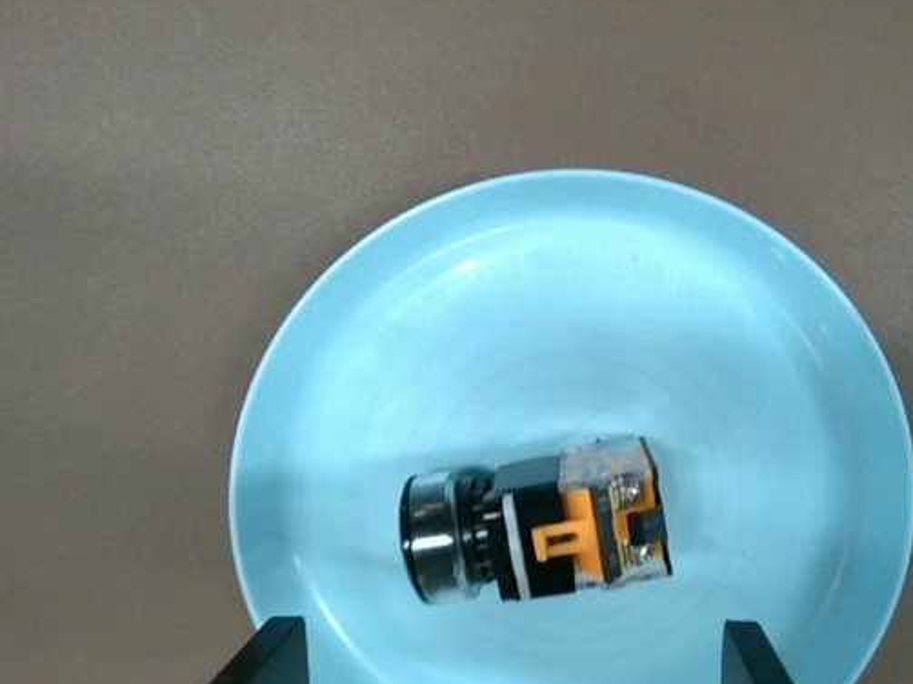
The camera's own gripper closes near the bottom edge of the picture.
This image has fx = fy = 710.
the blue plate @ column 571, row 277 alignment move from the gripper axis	1.4 cm to the right, then 9.1 cm up
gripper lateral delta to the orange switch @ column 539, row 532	0.6 cm to the right
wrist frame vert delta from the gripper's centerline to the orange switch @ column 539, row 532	2.7 cm up
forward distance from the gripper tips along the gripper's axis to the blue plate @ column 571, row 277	3.7 cm
